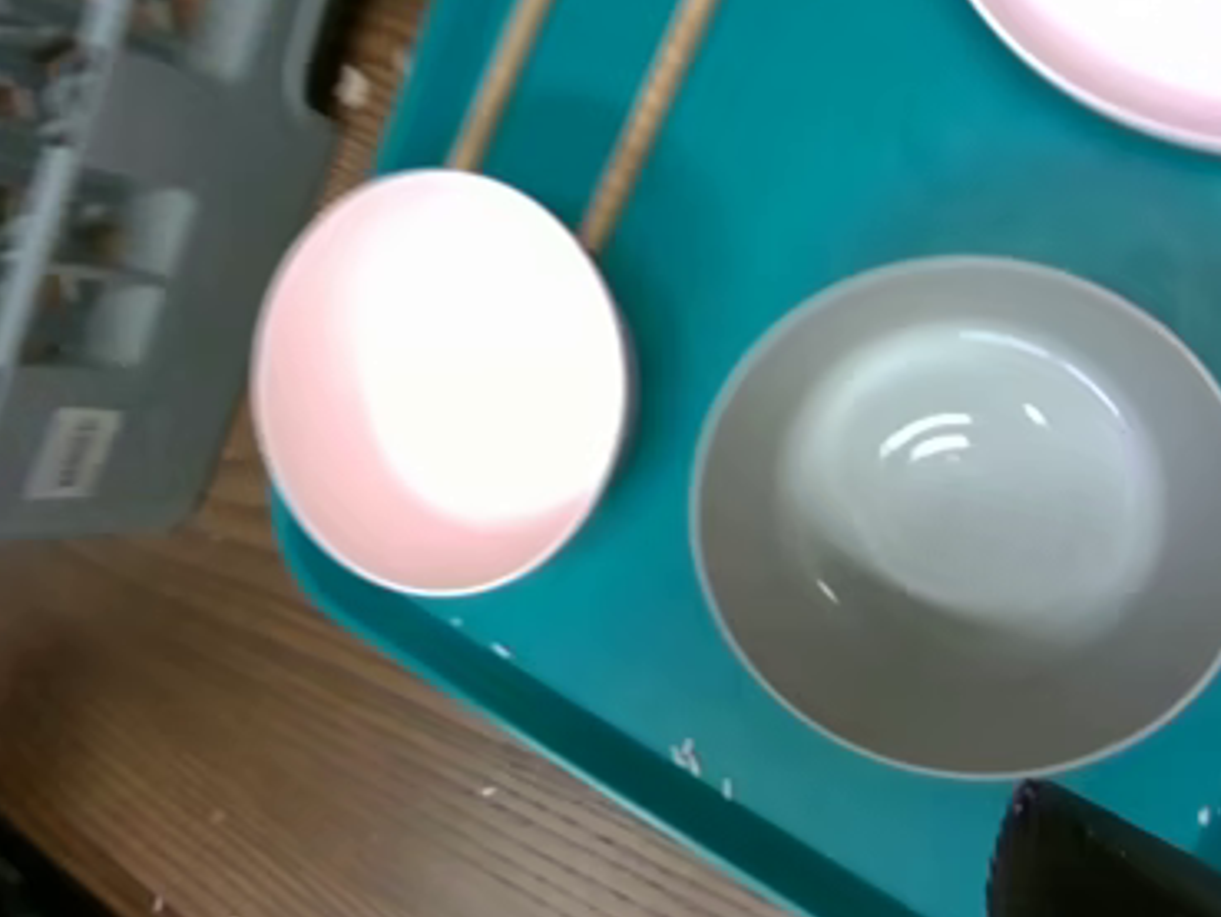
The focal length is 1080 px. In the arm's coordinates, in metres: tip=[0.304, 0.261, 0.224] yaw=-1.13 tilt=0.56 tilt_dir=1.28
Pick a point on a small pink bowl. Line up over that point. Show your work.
Small pink bowl: at (441, 362)
Going straight down, the gripper lands at: (823, 523)
Offset right in the picture: about -0.114 m
Offset up in the picture: about 0.045 m
Picture right, in the arm's axes = (cos(yaw), sin(yaw)) = (cos(-1.13), sin(-1.13)) = (0.427, -0.904)
Picture up, in the arm's axes = (-sin(yaw), cos(yaw)) = (0.904, 0.427)
Move = offset right * picture right + offset up * picture up = -0.114 * (0.427, -0.904) + 0.045 * (0.904, 0.427) = (-0.008, 0.122) m
Target = tip + move = (0.304, 0.261) + (-0.008, 0.122) = (0.296, 0.383) m
Distance to move = sqrt((-0.008)^2 + 0.122^2) = 0.122 m
Lined up already (within 0.02 m)? 0.122 >= 0.02, so no
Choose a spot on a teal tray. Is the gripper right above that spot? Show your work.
Teal tray: at (868, 144)
Going straight down, the gripper lands at: (823, 523)
Offset right in the picture: about 0.010 m
Offset up in the picture: about 0.105 m
Picture right, in the arm's axes = (cos(yaw), sin(yaw)) = (cos(-1.13), sin(-1.13)) = (0.427, -0.904)
Picture up, in the arm's axes = (-sin(yaw), cos(yaw)) = (0.904, 0.427)
Move = offset right * picture right + offset up * picture up = 0.010 * (0.427, -0.904) + 0.105 * (0.904, 0.427) = (0.099, 0.036) m
Target = tip + move = (0.304, 0.261) + (0.099, 0.036) = (0.403, 0.297) m
Distance to move = sqrt(0.099^2 + 0.036^2) = 0.105 m
Lined up (within 0.02 m)? 0.105 >= 0.02, so no
